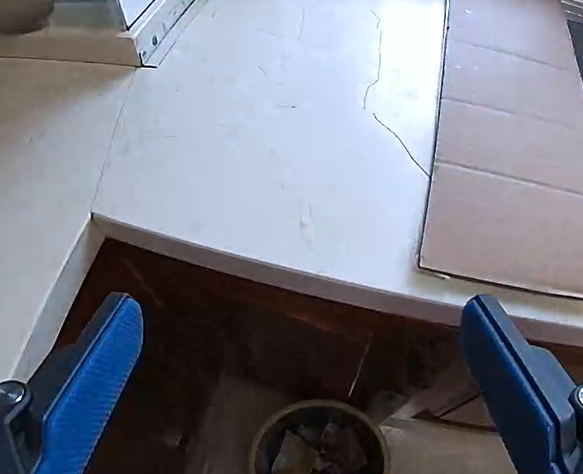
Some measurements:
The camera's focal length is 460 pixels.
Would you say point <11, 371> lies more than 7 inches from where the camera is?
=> yes
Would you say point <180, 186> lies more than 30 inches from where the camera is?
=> no
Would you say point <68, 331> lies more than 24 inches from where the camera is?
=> no
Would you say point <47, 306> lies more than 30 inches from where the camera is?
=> no
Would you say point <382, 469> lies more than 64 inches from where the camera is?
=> no
